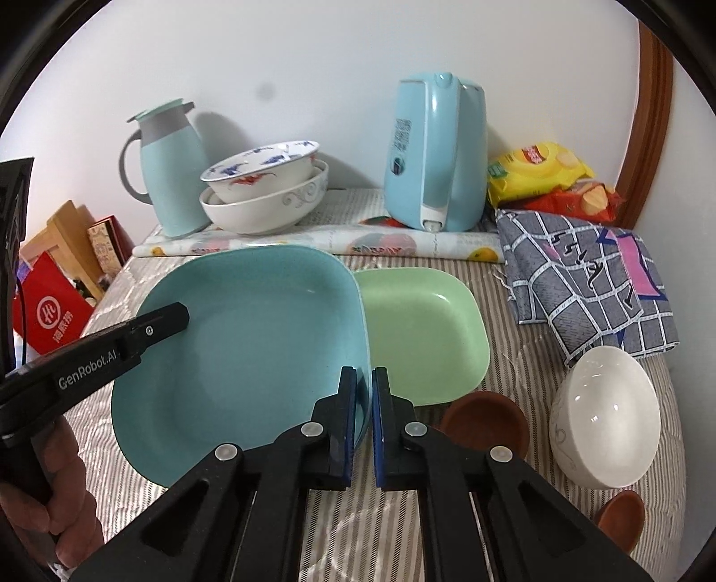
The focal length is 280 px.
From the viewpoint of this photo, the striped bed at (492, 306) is 27.5 cm away.
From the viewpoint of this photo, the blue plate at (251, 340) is 16.8 cm away.
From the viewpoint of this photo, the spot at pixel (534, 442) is 18.0 cm away.
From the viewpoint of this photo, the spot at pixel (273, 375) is 15.7 cm away.
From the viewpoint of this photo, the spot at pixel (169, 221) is 37.4 cm away.
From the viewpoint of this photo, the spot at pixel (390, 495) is 16.8 cm away.
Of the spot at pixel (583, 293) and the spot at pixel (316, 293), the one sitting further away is the spot at pixel (583, 293).
